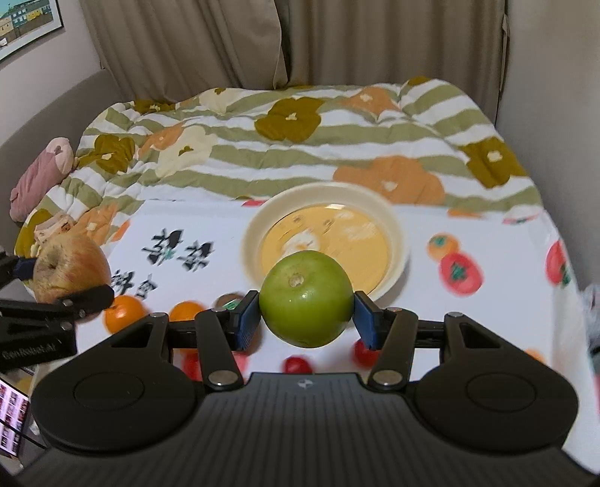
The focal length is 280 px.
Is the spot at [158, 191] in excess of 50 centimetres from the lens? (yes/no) yes
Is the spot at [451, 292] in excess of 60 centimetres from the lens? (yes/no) no
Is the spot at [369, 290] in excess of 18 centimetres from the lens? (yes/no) yes
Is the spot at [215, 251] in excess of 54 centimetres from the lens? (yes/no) no
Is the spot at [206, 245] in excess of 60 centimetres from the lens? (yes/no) no
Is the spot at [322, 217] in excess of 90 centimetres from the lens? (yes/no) no
